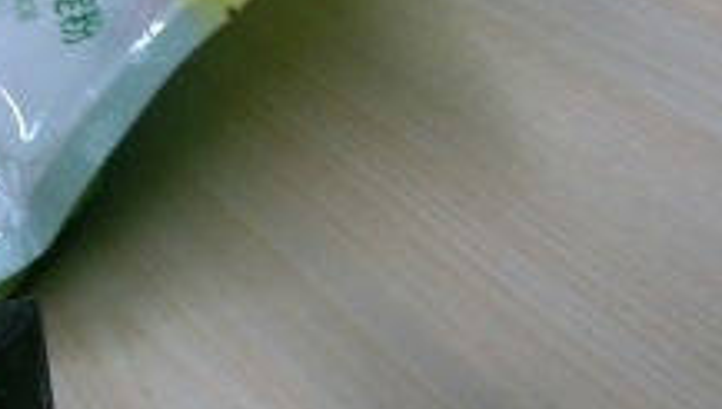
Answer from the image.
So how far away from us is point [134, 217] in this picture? 20.7 centimetres.
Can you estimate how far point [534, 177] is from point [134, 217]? 11.2 centimetres.
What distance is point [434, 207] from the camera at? 17.4 centimetres.
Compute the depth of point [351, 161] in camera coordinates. 18.8 centimetres.
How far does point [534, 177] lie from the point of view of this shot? 16.8 centimetres.
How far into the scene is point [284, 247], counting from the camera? 18.4 centimetres.
